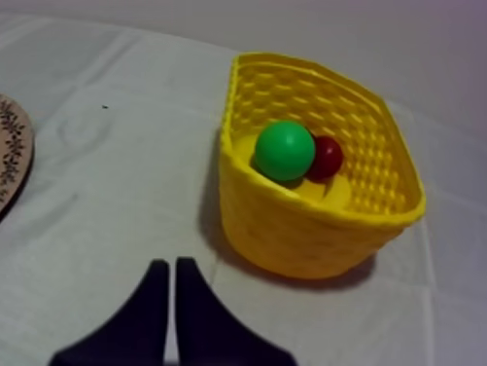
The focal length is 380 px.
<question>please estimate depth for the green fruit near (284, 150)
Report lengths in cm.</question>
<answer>36 cm</answer>
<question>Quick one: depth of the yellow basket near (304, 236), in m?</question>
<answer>0.26 m</answer>
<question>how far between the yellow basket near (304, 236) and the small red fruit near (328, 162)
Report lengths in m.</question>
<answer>0.16 m</answer>
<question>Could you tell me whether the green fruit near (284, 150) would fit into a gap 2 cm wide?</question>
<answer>Nope</answer>
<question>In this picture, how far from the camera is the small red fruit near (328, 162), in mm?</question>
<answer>390 mm</answer>
